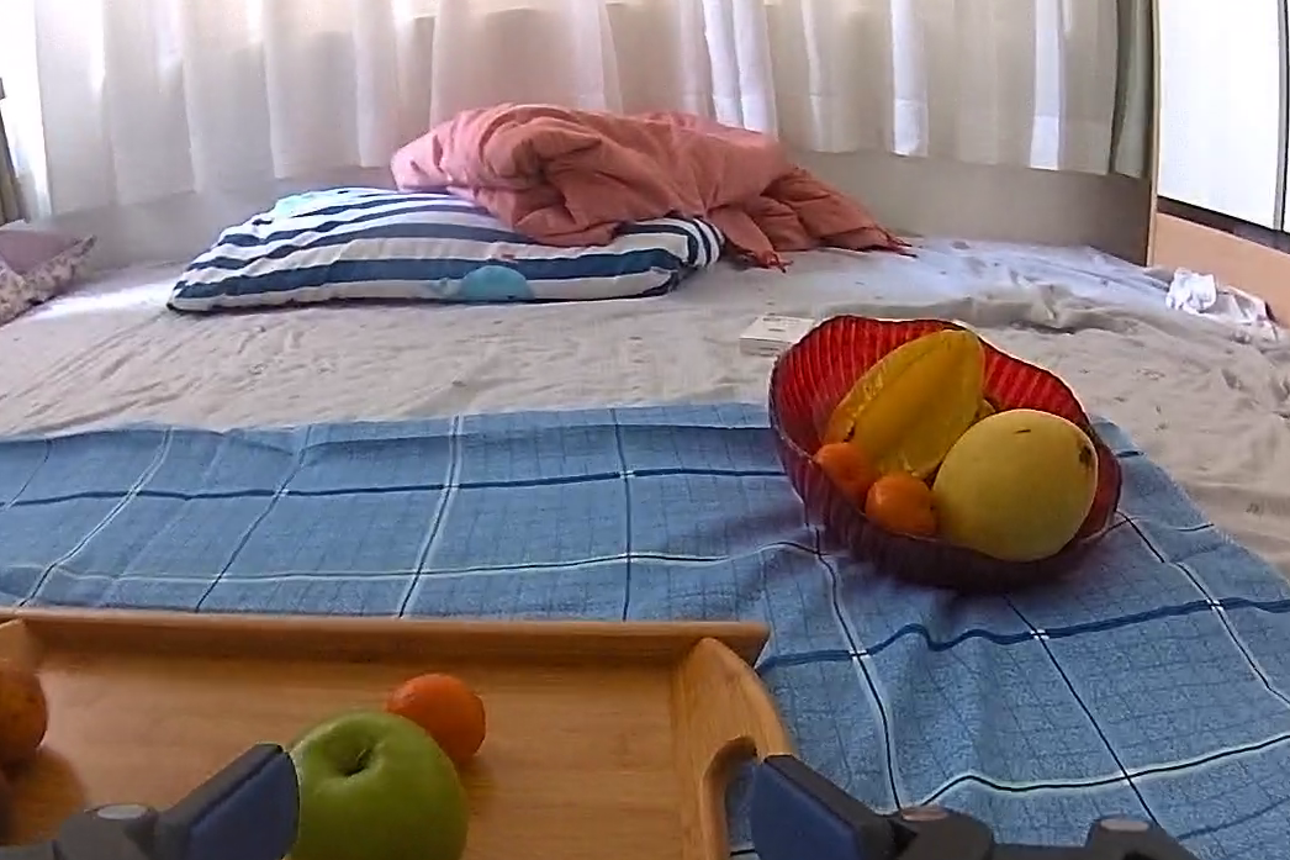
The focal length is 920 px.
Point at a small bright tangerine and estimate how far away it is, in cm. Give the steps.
Location: (445, 697)
Edges: (407, 681), (482, 739)
Apparent span = √((482 − 407)² + (739 − 681)²) = 95 px
Physical span ≈ 3.4 cm
Depth = focal length × physical span / apparent span = 920 × 3.4 / 95 = 32.9 cm
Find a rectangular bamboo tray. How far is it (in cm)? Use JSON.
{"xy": [616, 724], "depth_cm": 35.3}
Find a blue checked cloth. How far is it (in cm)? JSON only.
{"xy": [1170, 686], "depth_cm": 33.9}
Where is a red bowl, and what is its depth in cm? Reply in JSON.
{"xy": [815, 374], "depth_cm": 53.4}
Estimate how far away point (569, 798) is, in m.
0.317
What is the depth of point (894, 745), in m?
0.327
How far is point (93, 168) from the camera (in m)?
1.568
